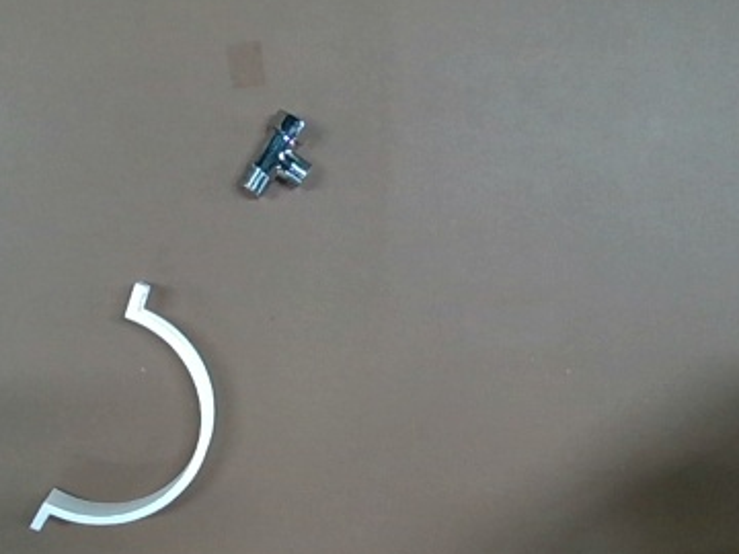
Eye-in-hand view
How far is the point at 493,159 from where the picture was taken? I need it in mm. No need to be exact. 577
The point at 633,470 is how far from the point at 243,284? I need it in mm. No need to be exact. 319
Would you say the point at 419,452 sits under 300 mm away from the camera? No.
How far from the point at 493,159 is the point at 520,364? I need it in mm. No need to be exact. 147
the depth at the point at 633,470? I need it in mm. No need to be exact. 600
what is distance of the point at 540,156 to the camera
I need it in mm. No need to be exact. 580
